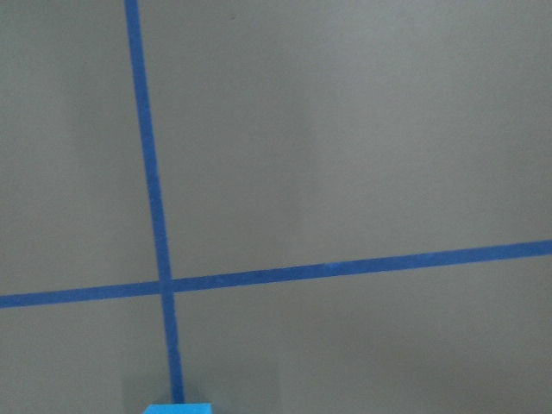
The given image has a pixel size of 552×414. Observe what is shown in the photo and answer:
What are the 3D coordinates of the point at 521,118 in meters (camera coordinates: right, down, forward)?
(0.168, -0.060, 0.271)

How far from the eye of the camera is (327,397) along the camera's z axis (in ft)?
0.965

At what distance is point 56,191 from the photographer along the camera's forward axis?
30.8 centimetres

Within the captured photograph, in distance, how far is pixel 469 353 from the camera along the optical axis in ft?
0.927

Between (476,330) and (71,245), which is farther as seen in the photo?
(71,245)

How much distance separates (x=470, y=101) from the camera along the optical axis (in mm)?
274

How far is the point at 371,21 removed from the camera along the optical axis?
0.912 feet

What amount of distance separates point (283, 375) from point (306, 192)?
0.451 feet

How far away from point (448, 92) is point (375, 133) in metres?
0.057

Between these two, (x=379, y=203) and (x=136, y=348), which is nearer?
(x=379, y=203)

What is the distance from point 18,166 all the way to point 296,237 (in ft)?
0.732

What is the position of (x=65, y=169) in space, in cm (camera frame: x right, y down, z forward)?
(-16.2, -2.8, 30.6)

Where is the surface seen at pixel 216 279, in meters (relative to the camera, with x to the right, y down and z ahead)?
(-0.044, 0.055, 0.298)

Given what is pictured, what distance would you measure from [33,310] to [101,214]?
0.097 m

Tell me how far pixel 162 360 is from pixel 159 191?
13.0cm

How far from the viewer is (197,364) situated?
0.303 meters

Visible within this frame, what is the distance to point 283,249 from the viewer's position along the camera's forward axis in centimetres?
29.2

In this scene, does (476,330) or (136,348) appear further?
(136,348)

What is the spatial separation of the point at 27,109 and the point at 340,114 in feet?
0.785

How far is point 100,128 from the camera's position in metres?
0.301

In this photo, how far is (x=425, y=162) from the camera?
27.9cm
